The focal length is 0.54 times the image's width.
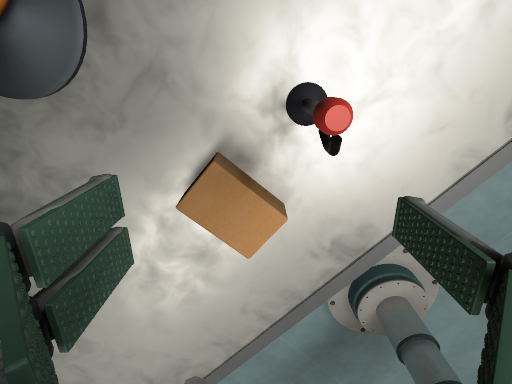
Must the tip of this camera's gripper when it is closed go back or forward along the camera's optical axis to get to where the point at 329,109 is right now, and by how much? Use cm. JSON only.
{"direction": "forward", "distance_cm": 4.5}

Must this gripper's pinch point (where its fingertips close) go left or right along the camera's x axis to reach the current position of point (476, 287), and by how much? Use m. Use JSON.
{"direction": "right", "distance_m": 0.084}

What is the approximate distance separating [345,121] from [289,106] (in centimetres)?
14.1

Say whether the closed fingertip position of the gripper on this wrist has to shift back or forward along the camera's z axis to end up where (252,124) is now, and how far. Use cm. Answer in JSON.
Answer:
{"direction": "forward", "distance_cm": 19.1}

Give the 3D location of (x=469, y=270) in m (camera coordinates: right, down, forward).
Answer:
(0.086, 0.032, 0.115)

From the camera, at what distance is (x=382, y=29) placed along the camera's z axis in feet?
1.076

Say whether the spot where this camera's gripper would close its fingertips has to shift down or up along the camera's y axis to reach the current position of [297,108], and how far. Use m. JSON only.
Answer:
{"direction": "up", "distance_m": 0.119}

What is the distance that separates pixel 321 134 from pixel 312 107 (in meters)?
0.028

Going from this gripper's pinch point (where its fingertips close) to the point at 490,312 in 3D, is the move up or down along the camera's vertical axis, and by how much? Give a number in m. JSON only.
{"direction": "down", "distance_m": 0.031}

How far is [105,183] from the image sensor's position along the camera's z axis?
0.153 metres

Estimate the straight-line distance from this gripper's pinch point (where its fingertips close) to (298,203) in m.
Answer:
0.239

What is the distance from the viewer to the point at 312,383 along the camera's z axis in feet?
5.698

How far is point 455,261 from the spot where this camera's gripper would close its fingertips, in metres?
0.099

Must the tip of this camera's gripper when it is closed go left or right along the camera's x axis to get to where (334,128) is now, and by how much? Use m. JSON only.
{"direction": "right", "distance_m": 0.059}

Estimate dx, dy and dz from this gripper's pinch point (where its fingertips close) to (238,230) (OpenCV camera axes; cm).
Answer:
(-2.5, 3.3, 19.0)

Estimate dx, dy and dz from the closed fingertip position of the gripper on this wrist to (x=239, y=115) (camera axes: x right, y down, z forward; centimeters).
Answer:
(-2.4, -11.4, 18.7)

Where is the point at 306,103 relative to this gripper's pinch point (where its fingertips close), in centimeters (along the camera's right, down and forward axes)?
(5.4, -11.5, 14.3)

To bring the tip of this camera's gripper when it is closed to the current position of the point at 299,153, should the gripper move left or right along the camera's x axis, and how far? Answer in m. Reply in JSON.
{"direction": "right", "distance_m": 0.055}

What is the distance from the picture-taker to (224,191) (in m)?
0.346
